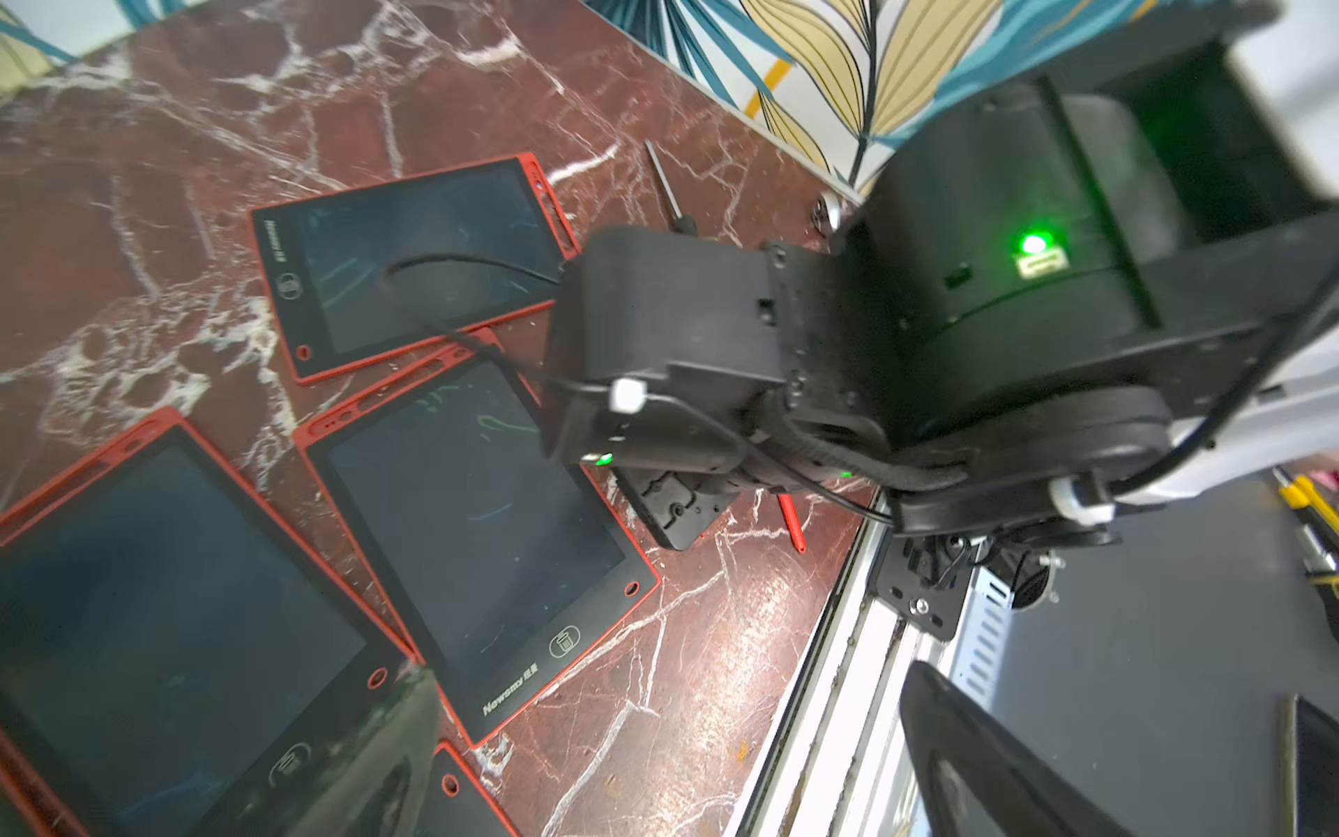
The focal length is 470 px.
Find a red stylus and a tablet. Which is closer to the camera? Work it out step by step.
Red stylus: at (788, 515), depth ≈ 36.3 cm
Tablet: at (509, 565), depth ≈ 31.1 cm
Depths: 31.1 < 36.3
Closer to the camera: tablet
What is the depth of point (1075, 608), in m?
0.387
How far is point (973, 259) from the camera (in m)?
0.104
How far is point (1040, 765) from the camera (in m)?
0.068
